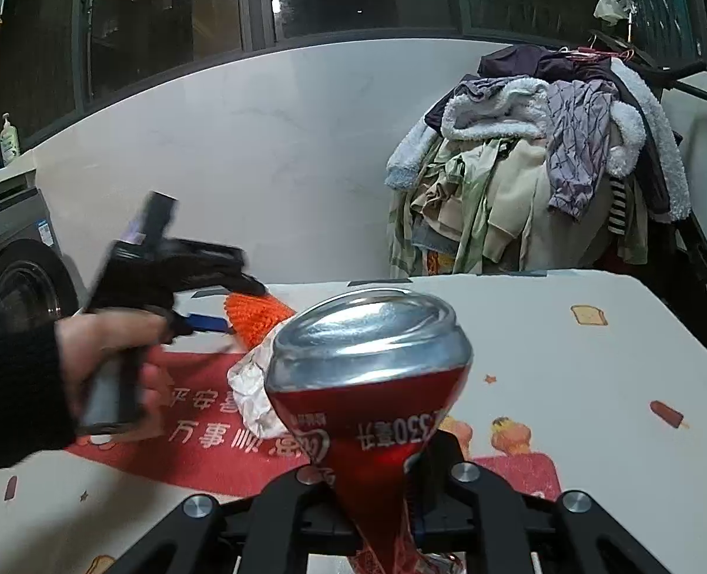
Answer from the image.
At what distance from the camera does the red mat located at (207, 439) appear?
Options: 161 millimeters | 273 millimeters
273 millimeters
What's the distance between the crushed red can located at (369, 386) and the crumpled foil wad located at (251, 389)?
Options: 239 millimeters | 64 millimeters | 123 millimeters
239 millimeters
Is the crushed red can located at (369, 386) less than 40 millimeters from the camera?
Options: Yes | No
No
